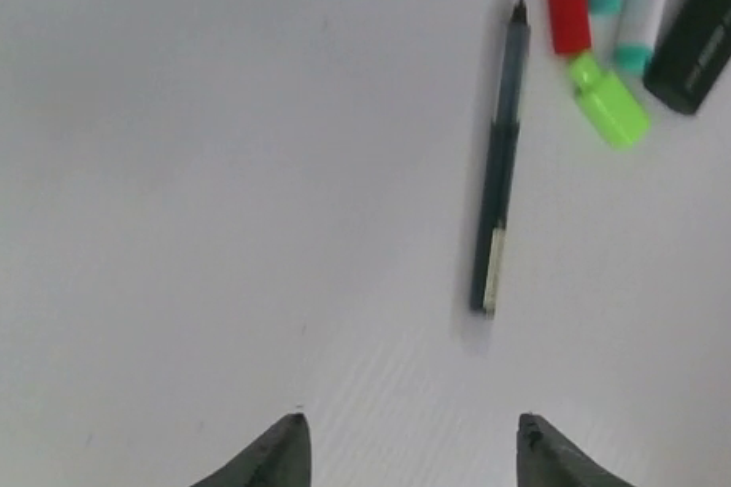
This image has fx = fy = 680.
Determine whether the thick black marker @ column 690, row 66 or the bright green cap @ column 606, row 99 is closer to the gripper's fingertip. The bright green cap.
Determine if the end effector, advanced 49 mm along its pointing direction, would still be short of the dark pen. Yes.
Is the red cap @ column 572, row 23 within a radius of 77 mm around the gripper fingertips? No.
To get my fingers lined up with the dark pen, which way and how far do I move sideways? 27 mm to the right.
